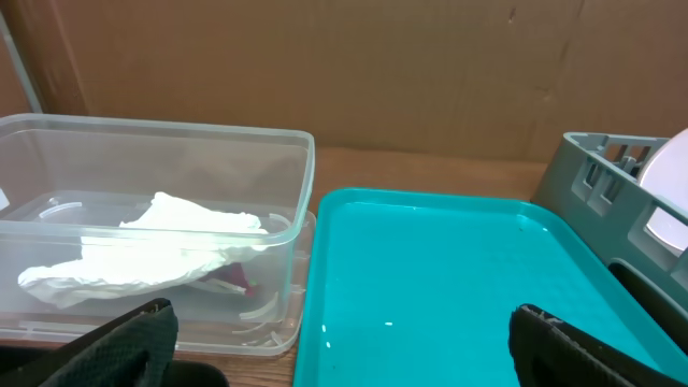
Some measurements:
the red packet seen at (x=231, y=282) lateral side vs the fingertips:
left
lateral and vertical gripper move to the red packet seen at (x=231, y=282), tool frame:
8.2 cm to the left; 9.6 cm down
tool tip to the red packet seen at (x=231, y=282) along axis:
12.8 cm
